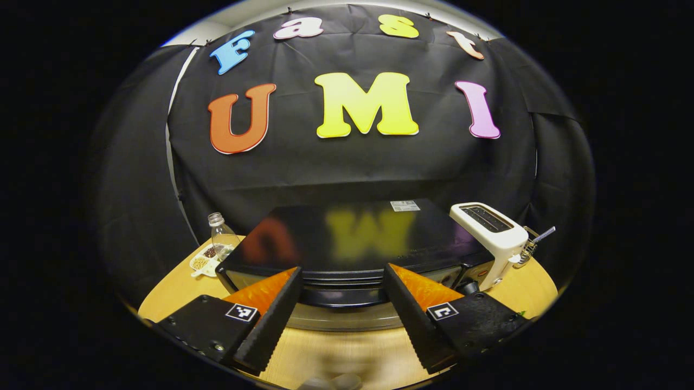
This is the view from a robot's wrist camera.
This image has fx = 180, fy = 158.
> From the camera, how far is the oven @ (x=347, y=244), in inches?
It's roughly 7.3 inches from the lens.
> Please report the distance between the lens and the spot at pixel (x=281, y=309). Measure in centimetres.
Approximately 8.3 centimetres.
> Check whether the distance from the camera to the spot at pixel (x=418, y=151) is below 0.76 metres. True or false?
True
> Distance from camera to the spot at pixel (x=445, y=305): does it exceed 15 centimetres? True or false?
False
